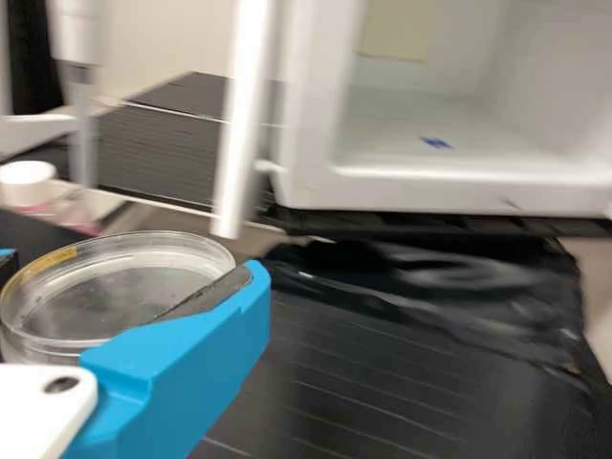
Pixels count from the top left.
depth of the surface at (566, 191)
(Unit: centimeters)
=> 37.7 cm
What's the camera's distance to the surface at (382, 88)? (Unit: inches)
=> 21.8 in
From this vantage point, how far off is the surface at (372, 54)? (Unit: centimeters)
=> 52.8 cm
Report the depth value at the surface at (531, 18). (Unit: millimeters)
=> 456 mm
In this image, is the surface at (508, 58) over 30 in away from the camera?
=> Nope
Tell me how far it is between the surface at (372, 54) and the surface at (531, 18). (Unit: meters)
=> 0.172 m
